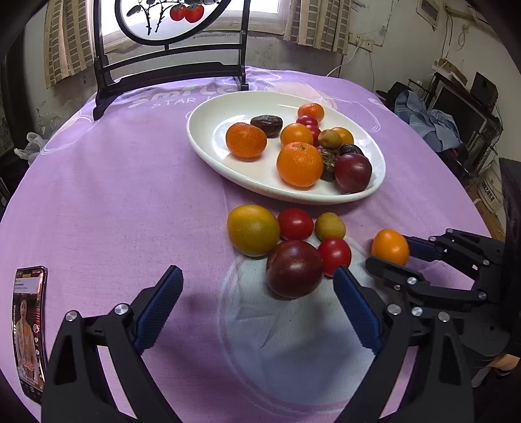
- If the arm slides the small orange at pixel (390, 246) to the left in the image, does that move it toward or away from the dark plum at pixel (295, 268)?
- Toward.
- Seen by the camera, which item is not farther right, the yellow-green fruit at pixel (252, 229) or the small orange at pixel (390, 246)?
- The yellow-green fruit.
